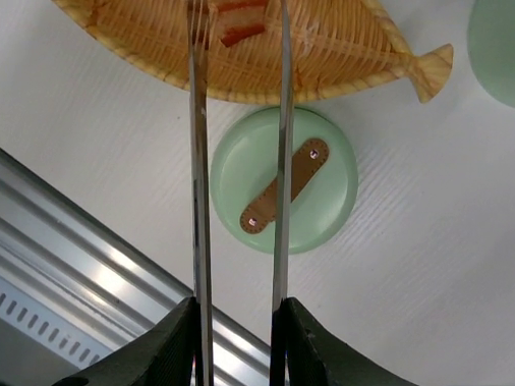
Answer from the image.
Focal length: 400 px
How far in front of the end effector tip, along its axis, is the round green lid at (331,194) in inches?
Roughly 5.1 inches.
Sideways adjustment for the round green lid at (331,194) in inches?
Close to 2.4 inches to the right.
Looking at the image, does the orange leaf-shaped dish at (331,61) sit to the right of the end effector?
yes
